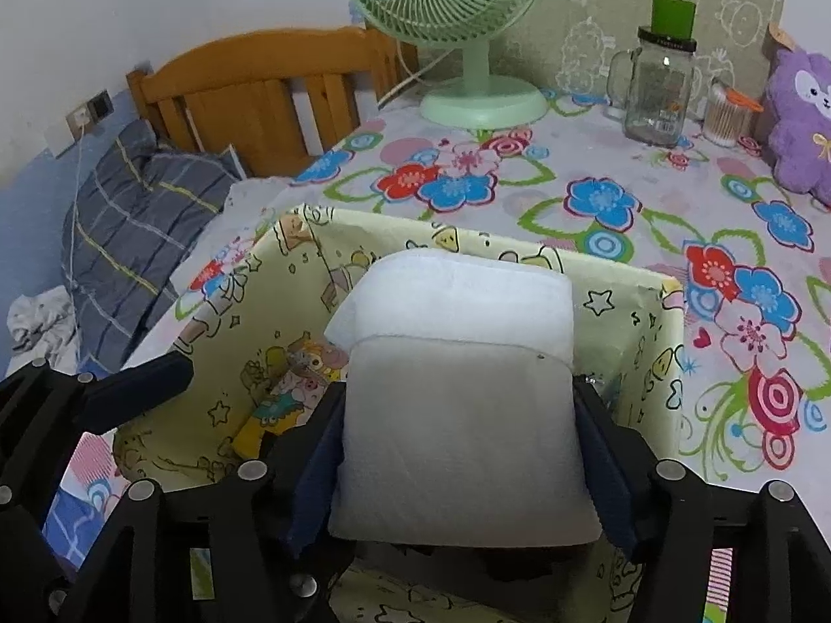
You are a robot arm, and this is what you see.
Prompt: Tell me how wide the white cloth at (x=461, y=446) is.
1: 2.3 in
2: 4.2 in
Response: 1: 2.3 in

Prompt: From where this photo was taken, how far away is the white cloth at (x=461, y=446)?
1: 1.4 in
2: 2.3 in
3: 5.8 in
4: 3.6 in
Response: 4: 3.6 in

